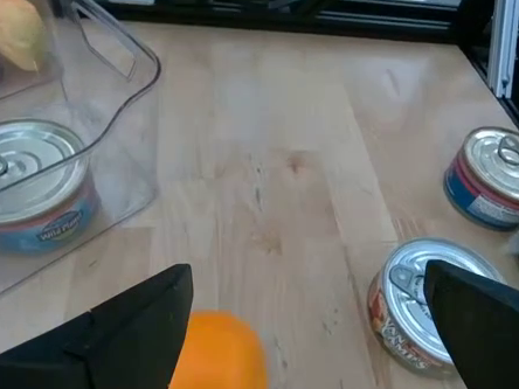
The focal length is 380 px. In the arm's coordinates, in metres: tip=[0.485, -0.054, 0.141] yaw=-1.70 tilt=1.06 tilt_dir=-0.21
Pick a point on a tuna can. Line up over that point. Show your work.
Tuna can: pixel (30, 220)
Where the gripper would land: (266, 375)
Gap right in the picture ≈ -0.136 m
Gap up in the picture ≈ 0.076 m
Picture right, in the arm's axes = (cos(yaw), sin(yaw)) = (cos(-1.70), sin(-1.70)) = (-0.129, -0.992)
Picture up, in the arm's axes = (-sin(yaw), cos(yaw)) = (0.992, -0.129)
Move = gap right × picture right + gap up × picture up = -0.136 × (-0.129, -0.992) + 0.076 × (0.992, -0.129) = (0.093, 0.125) m
Target = tip + move = (0.485, -0.054) + (0.093, 0.125) = (0.578, 0.071) m
Length of the move = √(0.093² + 0.125²) = 0.156 m
Lined up already (within 0.02 m)? 0.156 ≥ 0.02, so no
